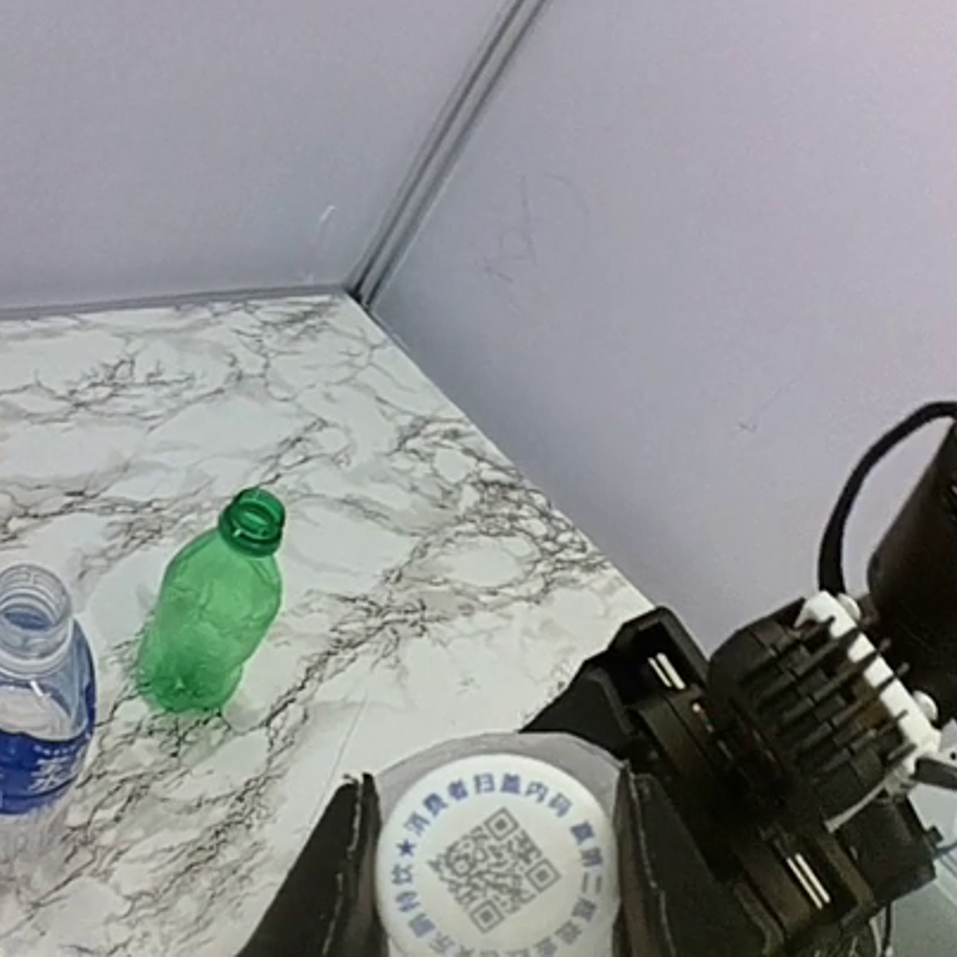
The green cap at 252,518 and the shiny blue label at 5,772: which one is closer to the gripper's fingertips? shiny blue label
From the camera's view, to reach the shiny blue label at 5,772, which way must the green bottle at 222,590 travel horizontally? left
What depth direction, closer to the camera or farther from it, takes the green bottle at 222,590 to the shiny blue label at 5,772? closer
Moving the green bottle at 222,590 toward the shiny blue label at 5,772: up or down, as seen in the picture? down
